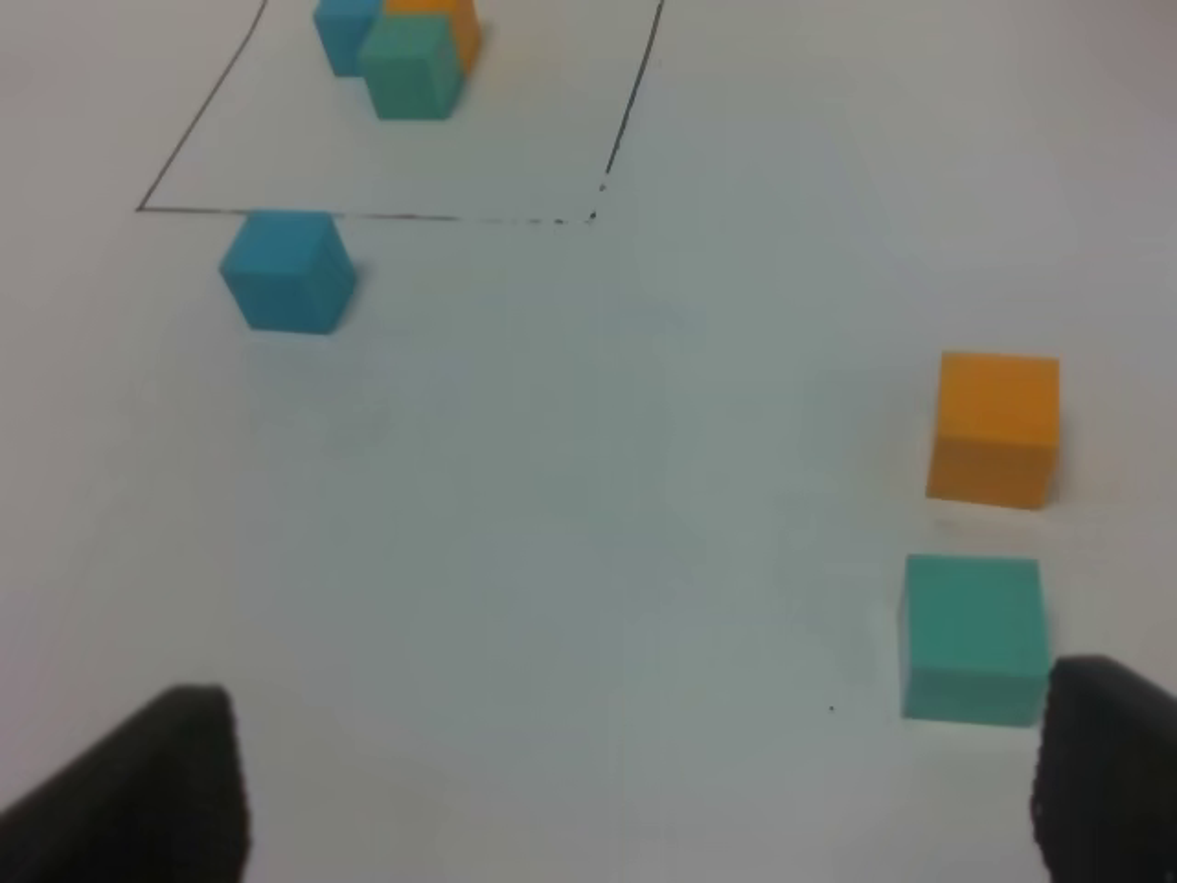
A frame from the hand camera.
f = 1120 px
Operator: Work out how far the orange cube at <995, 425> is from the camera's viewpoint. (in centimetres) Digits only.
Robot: 39.0
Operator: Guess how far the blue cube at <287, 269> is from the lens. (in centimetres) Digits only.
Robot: 48.1
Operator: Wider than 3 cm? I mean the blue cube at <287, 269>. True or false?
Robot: True.
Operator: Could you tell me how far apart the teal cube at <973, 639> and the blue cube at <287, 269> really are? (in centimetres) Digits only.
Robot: 31.2
